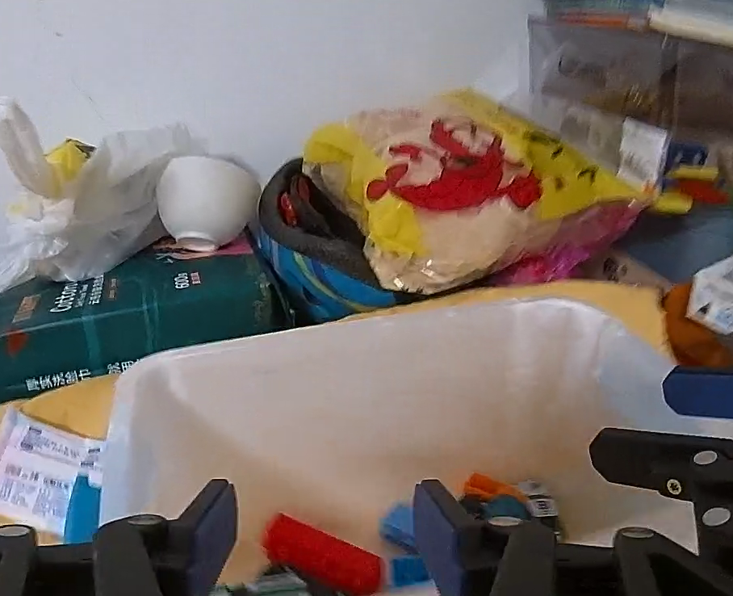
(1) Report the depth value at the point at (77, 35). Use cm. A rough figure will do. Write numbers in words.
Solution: Fifty centimetres
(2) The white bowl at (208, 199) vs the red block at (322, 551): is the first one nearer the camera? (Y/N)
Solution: N
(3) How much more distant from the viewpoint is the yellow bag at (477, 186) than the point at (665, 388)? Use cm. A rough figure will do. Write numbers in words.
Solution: Twenty-three centimetres
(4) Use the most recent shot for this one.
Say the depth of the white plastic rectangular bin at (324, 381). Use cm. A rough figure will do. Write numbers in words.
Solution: Thirty-two centimetres
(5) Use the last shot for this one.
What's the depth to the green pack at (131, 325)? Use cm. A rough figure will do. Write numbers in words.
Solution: Forty-five centimetres
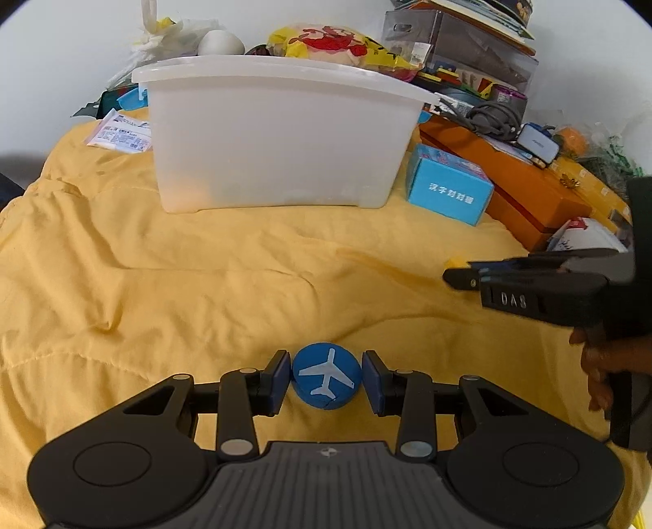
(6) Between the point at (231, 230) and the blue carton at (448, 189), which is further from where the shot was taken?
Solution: The blue carton at (448, 189)
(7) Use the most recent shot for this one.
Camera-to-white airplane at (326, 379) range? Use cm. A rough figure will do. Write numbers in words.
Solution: Fourteen centimetres
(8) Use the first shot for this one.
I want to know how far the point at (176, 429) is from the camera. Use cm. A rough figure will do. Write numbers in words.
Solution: Twenty-nine centimetres
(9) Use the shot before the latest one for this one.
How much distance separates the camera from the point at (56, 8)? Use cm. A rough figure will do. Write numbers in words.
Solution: Forty-eight centimetres
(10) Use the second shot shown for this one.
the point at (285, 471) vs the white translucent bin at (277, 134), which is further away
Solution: The white translucent bin at (277, 134)
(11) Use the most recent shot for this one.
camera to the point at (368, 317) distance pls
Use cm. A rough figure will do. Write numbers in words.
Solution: Twenty centimetres
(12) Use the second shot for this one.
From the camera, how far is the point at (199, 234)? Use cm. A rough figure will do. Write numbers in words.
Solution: Twenty-three centimetres
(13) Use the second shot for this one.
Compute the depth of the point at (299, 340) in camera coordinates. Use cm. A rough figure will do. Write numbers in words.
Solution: Eighteen centimetres
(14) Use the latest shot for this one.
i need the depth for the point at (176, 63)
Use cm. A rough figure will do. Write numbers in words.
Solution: Twenty-four centimetres
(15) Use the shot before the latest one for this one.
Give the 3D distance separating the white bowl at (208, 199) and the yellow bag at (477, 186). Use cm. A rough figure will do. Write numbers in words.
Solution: Twenty-three centimetres
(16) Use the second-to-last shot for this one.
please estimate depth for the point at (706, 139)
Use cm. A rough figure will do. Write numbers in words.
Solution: Fifty-one centimetres
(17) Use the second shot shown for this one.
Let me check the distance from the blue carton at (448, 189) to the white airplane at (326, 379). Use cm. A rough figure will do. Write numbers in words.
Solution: Twenty-eight centimetres
